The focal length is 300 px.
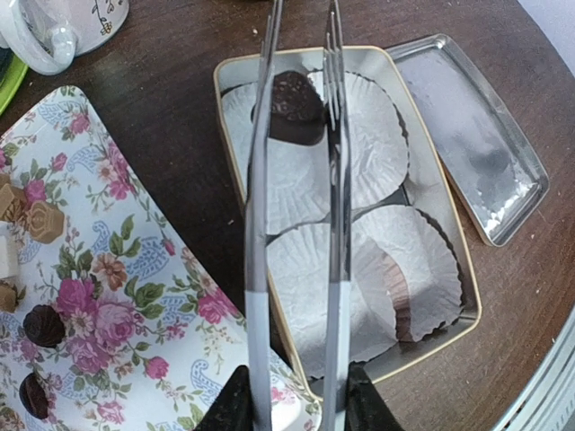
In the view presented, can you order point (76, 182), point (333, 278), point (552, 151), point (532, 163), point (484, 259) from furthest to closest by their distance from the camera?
point (552, 151), point (532, 163), point (484, 259), point (76, 182), point (333, 278)

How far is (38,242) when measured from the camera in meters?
0.153

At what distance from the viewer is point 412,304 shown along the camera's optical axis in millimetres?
192

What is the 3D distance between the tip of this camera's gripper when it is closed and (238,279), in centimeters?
9.6

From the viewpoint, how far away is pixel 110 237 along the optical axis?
165mm

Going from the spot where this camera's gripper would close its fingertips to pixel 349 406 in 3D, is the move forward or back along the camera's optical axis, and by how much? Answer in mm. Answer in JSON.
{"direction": "back", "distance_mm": 19}

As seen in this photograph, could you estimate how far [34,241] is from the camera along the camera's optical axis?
0.500 ft

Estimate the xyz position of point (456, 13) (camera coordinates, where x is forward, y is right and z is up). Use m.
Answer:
(0.278, 0.201, 0.261)

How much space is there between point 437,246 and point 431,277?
0.026 meters

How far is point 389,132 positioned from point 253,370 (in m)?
0.172

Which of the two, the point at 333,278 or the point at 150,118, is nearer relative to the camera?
the point at 333,278

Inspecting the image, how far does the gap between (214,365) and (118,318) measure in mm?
66

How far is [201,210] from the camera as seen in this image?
0.183 m

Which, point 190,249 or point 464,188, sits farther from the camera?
point 464,188

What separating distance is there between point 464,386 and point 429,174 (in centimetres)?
17.4

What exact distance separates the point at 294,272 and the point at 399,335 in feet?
0.268

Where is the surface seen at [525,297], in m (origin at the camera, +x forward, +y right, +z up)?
(0.223, 0.216, -0.070)

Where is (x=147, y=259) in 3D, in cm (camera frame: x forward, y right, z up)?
(16.8, -9.0, -2.2)

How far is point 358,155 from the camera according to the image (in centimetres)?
19.7

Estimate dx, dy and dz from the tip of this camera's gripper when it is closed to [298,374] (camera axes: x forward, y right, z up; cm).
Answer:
(5.5, 0.1, -2.8)

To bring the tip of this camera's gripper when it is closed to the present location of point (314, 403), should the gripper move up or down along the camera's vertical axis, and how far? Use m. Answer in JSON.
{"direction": "down", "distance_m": 0.055}

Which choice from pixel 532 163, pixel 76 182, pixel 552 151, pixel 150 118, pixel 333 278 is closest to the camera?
pixel 333 278

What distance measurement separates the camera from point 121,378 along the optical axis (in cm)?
15.1

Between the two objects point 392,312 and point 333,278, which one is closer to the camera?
point 333,278

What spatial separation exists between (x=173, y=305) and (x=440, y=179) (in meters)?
0.178

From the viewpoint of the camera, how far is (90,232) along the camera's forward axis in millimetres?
163

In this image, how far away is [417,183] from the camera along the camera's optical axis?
0.622ft
